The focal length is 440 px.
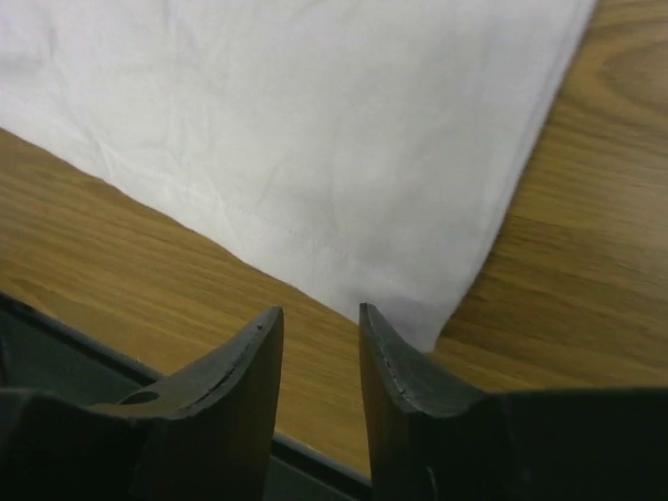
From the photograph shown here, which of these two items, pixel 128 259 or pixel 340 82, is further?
pixel 128 259

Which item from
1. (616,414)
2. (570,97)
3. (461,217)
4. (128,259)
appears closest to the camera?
(616,414)

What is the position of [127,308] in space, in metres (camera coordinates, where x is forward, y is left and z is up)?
(0.248, 0.118, -0.033)

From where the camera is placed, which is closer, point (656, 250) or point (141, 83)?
point (656, 250)

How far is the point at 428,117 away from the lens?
13.3cm

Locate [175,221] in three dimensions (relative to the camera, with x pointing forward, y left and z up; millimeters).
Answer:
(203, 74, 13)

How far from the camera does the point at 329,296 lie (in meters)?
0.176

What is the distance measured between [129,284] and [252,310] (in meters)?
0.084

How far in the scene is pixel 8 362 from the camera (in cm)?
35.8

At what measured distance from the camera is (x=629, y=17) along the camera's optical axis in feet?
0.338

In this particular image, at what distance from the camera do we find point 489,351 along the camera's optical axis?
153mm

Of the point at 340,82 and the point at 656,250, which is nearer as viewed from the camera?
the point at 656,250

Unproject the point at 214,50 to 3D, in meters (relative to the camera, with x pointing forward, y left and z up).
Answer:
(0.158, 0.043, 0.072)

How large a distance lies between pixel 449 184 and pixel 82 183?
188 millimetres

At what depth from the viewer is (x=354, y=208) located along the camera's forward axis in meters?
0.156

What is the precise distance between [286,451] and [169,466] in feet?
0.629

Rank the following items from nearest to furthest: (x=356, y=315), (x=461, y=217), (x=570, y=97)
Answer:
(x=570, y=97) < (x=461, y=217) < (x=356, y=315)

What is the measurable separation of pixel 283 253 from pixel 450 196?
7.2cm

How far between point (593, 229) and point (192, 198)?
0.498 ft

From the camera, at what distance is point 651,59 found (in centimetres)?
10.4

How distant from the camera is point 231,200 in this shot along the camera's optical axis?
181 millimetres

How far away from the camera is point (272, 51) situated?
148mm

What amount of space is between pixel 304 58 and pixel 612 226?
0.106 metres
